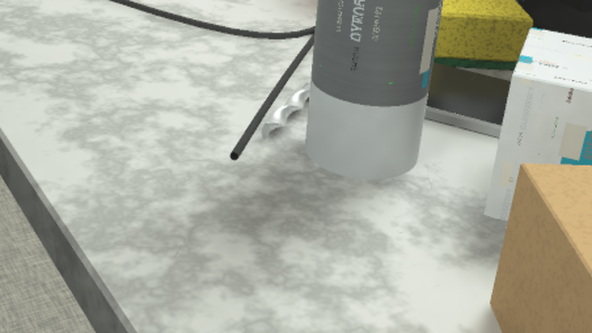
As far as I can tell, the surface at [503, 30] is 20.9 inches from the camera.
Depth-wise, the surface at [75, 331] exceeds the surface at [362, 160] by 40.1 inches.
The surface at [303, 110] has a depth from the camera of 18.4 inches.
